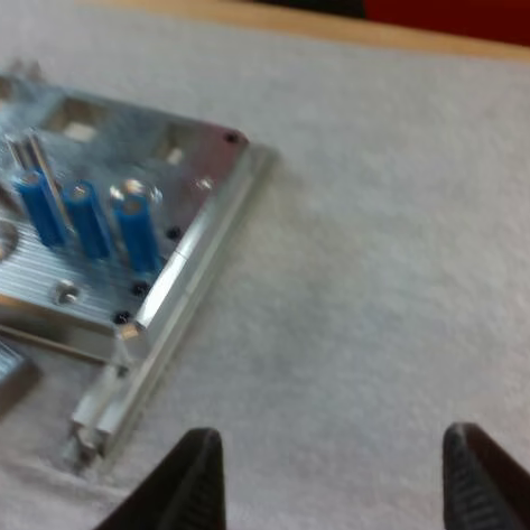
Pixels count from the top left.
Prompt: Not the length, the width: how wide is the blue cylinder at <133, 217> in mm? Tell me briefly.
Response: About 18 millimetres across.

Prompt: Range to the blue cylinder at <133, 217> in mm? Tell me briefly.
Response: Approximately 369 millimetres.

